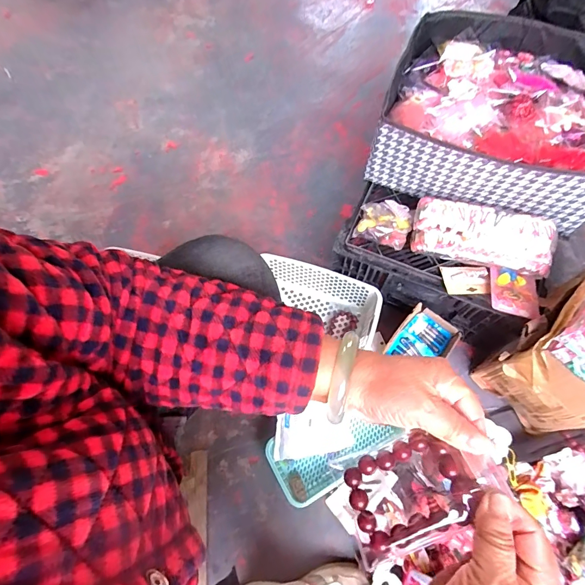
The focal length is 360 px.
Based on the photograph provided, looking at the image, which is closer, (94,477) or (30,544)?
(30,544)

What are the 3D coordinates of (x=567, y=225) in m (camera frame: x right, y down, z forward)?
(0.499, -0.122, 0.652)

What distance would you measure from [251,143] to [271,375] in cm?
97.8

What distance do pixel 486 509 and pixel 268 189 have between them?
88.8 cm

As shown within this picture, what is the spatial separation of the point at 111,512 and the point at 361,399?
0.171 m

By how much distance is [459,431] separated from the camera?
0.827 feet

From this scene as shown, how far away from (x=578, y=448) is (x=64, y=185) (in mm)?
1426

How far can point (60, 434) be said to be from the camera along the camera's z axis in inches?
7.87

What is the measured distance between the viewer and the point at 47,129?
1250 mm

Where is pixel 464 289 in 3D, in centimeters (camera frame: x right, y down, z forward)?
(31.4, -0.5, 65.7)

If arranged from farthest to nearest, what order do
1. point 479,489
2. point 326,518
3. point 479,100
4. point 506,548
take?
point 326,518 > point 479,100 > point 479,489 > point 506,548

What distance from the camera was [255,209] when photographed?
38.26 inches

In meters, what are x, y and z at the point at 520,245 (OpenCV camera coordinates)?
(0.385, -0.080, 0.608)

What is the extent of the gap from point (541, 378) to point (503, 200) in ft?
1.020

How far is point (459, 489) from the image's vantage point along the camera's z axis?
249mm

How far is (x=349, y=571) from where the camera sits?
61.2cm

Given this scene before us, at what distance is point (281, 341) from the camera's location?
0.274 metres

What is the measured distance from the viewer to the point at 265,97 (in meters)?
1.129

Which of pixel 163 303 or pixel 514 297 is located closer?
pixel 163 303

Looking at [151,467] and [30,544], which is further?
[151,467]

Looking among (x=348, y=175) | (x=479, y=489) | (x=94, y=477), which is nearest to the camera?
(x=94, y=477)

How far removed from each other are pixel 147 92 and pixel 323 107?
22.82 inches

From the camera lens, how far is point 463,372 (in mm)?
783
